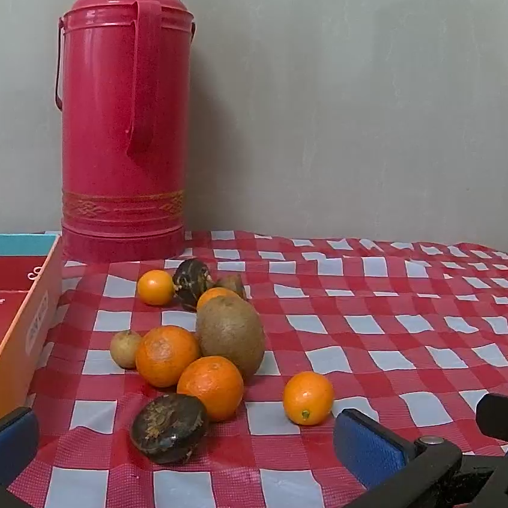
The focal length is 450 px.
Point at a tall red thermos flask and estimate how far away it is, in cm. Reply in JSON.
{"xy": [129, 29], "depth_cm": 38.2}
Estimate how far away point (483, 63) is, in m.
0.536
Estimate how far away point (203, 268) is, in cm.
39.7
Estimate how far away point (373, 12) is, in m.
0.512
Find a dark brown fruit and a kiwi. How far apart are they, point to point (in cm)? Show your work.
Dark brown fruit: pixel (169, 427), depth ≈ 22.3 cm
Kiwi: pixel (229, 329), depth ≈ 27.8 cm
Gap across the image ≈ 5.9 cm
Depth gap = 27.8 - 22.3 = 5.5 cm
Distance = √(gap across the image² + depth gap²) = √(5.9² + 5.5²) = 8.1 cm
